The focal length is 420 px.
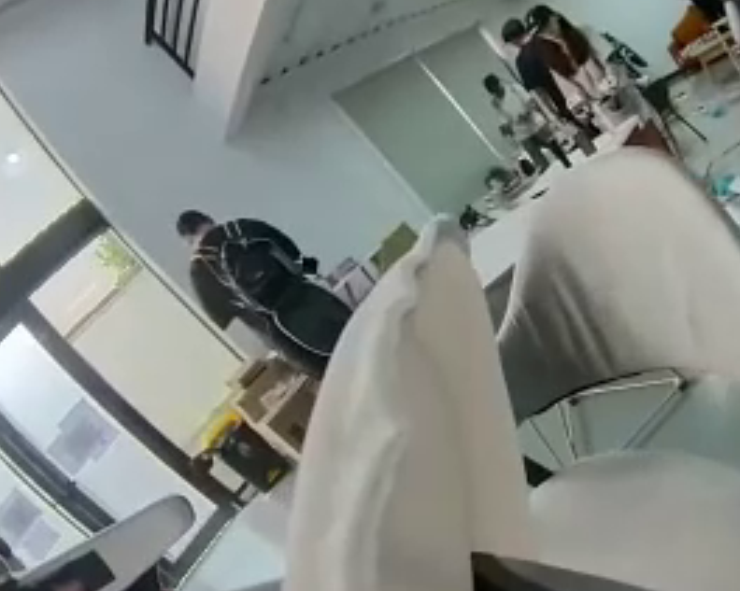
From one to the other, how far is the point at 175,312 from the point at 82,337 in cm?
77.7

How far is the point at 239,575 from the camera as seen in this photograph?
91.86 inches

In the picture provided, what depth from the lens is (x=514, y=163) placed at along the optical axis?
4.977 m

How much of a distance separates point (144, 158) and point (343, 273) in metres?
1.942

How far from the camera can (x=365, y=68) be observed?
450.5 centimetres

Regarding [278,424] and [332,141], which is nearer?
[278,424]

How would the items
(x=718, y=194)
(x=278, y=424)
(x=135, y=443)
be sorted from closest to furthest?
(x=718, y=194), (x=278, y=424), (x=135, y=443)

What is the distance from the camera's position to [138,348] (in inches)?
131.95

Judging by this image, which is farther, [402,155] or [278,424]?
[402,155]

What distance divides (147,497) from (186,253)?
1961mm

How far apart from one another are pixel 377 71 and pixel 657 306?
4919 millimetres

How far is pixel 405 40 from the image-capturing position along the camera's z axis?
4782 millimetres

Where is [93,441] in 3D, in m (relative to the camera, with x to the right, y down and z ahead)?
(-2.209, 1.070, 3.031)

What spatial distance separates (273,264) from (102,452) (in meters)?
2.283

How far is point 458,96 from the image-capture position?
4.998 metres

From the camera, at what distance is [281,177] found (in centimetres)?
384.9

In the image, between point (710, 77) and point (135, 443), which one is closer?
point (135, 443)

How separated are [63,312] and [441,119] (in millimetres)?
4313

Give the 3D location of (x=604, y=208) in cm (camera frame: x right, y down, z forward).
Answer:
(25.2, -10.2, 41.9)

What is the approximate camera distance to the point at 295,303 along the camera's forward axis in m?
2.122

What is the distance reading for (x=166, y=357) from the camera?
341.7 cm

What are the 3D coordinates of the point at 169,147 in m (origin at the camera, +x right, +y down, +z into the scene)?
(-1.710, -1.266, 3.515)

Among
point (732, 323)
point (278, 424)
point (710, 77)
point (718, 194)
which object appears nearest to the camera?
point (732, 323)
